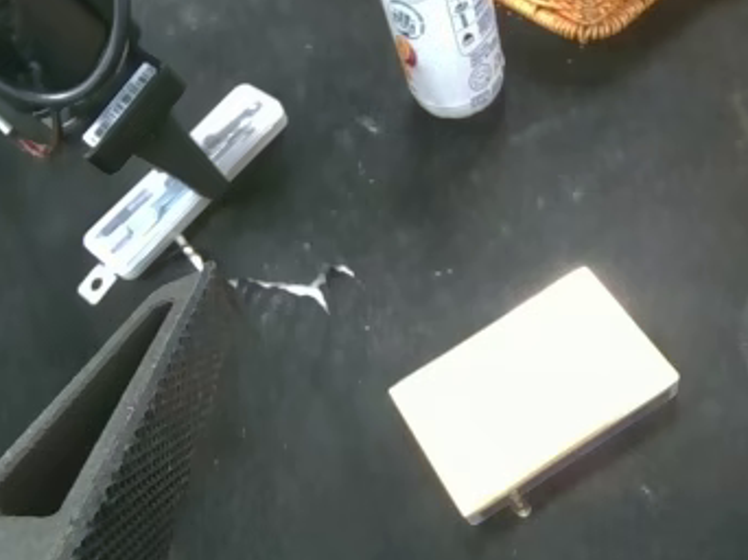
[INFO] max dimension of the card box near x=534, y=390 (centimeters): 9.6
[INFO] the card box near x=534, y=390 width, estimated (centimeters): 6.4
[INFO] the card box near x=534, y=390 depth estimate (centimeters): 27.7
